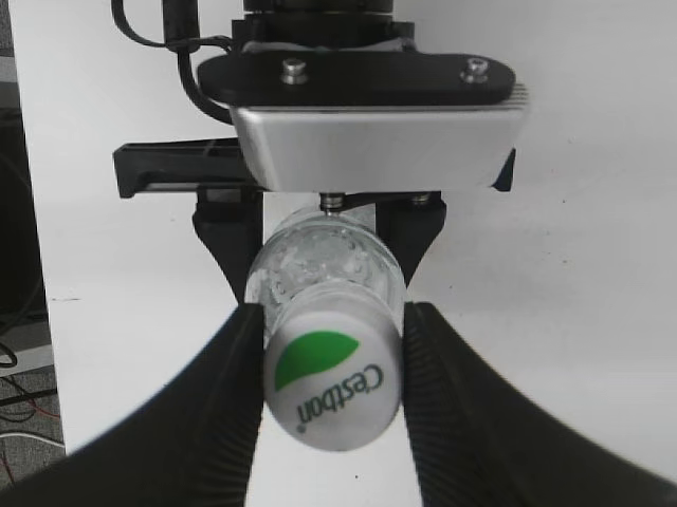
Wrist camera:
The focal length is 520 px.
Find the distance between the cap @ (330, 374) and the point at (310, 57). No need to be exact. approx. 9 cm
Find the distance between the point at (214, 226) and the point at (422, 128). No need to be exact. approx. 11 cm
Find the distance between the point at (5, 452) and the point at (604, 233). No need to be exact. approx. 155 cm
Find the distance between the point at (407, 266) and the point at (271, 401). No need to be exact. approx. 12 cm
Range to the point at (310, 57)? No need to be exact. approx. 15 cm
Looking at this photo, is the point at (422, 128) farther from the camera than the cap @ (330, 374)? yep
